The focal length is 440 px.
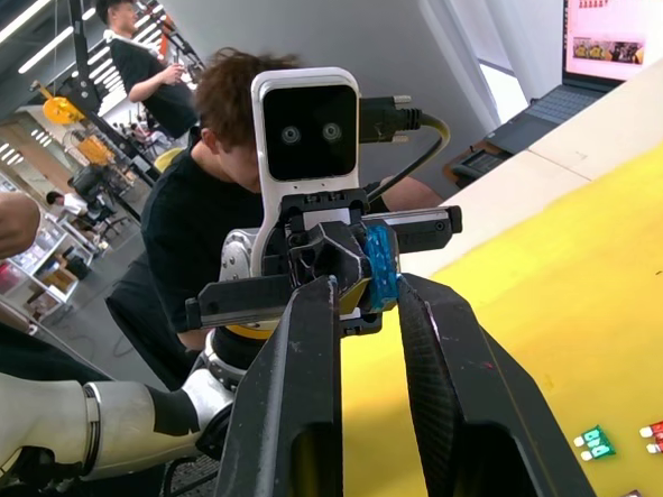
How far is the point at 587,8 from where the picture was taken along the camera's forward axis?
1022 millimetres

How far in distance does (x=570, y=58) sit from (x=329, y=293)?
1.312 metres

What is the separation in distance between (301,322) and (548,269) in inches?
16.30

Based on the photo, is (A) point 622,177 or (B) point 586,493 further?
(A) point 622,177

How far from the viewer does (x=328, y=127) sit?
199 mm

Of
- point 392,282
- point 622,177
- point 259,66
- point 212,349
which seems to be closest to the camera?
point 392,282

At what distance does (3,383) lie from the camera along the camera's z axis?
275 mm

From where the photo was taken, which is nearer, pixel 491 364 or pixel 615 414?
pixel 491 364

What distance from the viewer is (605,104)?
611 millimetres

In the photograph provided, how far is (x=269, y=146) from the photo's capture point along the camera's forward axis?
0.648 feet

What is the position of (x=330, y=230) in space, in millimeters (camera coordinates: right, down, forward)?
(0, -6, 137)

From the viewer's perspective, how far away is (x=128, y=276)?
1109mm

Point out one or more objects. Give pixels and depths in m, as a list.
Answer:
- teal fuse (380, 265): 0.106 m
- person (210, 198): 0.871 m

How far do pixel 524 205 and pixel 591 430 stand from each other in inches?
12.17

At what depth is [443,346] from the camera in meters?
0.068

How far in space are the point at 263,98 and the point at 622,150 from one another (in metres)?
0.505

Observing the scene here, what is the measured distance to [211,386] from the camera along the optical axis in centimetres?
36.8

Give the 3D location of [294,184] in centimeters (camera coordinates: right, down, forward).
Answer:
(-1.7, -3.0, 20.7)
